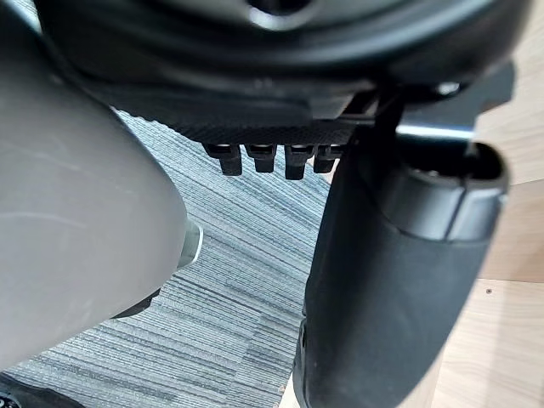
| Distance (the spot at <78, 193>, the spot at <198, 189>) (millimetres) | 468 |
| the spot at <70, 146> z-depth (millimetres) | 65 |
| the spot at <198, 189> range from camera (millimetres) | 521 |
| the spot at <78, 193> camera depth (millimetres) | 71 |
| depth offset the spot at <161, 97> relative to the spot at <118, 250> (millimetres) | -40 |
